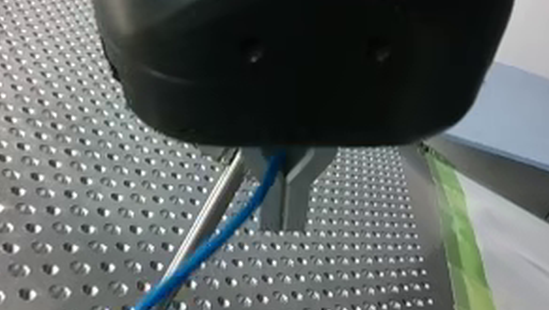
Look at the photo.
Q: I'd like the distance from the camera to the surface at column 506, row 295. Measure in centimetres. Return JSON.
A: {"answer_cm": 50.7}
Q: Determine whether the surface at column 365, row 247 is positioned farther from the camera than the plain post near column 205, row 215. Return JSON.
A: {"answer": true}
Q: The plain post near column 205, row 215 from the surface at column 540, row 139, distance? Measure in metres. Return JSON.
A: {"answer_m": 0.791}
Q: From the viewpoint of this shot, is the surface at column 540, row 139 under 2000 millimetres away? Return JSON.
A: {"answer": true}
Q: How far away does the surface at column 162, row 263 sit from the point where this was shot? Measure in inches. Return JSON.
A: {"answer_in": 11.6}
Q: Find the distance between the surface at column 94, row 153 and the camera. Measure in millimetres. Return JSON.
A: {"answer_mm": 355}
